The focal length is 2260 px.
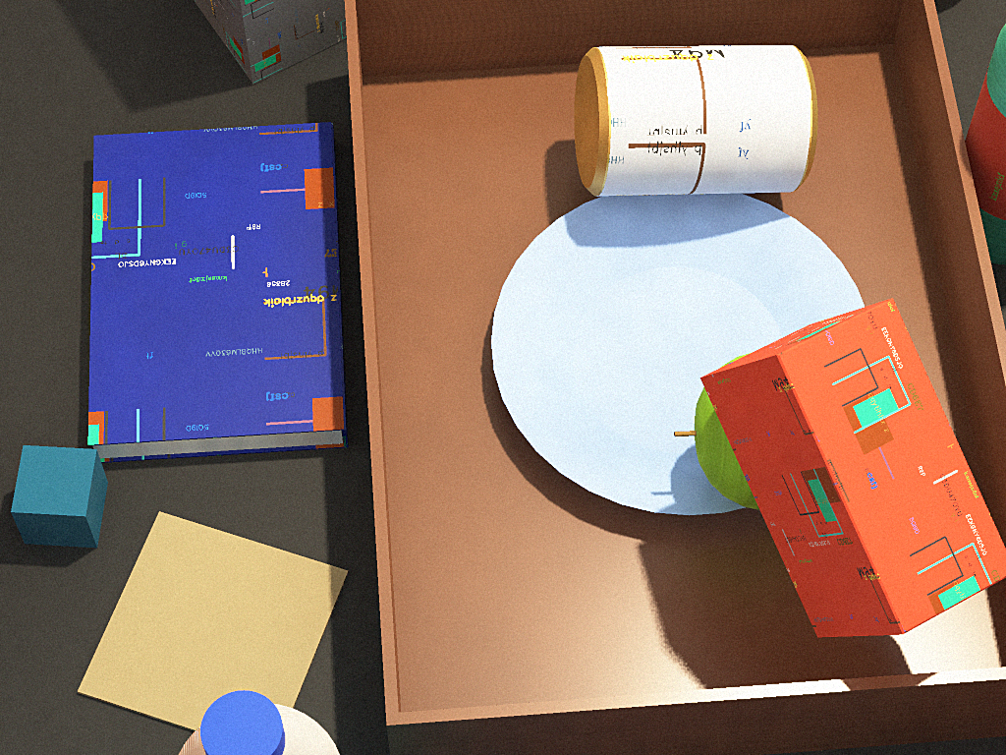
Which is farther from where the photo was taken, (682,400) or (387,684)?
(682,400)

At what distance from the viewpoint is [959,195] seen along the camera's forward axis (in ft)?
3.635

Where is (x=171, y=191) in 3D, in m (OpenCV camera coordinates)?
(-0.170, -0.096, 1.163)

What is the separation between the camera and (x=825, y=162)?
1.193 metres

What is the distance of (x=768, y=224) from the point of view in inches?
45.41

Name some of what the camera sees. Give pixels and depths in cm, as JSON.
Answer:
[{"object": "can", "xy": [695, 120], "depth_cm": 110.3}, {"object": "cube", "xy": [59, 496], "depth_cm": 106.1}]

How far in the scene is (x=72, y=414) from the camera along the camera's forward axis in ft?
3.682

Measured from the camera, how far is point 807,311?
113.7cm

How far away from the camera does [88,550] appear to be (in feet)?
3.565

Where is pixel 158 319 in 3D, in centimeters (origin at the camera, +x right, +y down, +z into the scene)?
(-17.1, -2.9, 112.6)

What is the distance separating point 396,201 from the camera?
1.180 meters

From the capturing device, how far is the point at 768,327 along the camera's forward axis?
3.738 feet

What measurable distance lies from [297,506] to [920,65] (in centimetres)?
39.4

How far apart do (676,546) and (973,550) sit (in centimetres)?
17.7

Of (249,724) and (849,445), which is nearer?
(249,724)

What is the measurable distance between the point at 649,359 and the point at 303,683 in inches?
9.37

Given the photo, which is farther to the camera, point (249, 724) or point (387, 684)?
point (387, 684)

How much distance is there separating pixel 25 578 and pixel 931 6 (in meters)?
0.535
